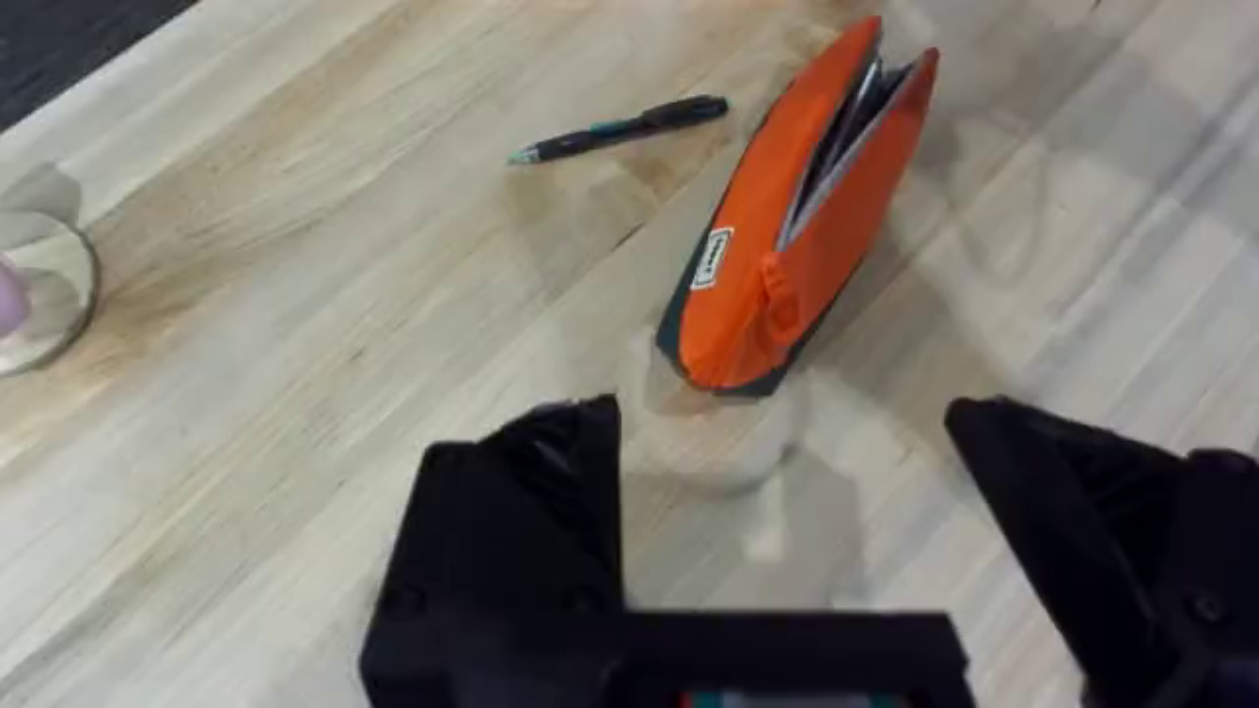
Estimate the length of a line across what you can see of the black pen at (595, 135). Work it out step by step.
True span ≈ 14.3 cm
Edges: (513, 156), (726, 102)
Span in pixels = sqrt((726 - 513)^2 + (156 - 102)^2) = 220 px
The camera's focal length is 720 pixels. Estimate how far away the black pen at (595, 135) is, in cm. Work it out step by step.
Depth = focal length * true span / span in pixels = 720 * 14.3 / 220 = 46.8 cm
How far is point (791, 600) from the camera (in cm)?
39.4
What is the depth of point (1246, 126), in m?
0.493
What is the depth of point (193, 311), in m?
0.418
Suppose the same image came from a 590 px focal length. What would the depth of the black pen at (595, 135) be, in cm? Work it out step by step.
Depth = focal length * true span / span in pixels = 590 * 14.3 / 220 = 38.4 cm
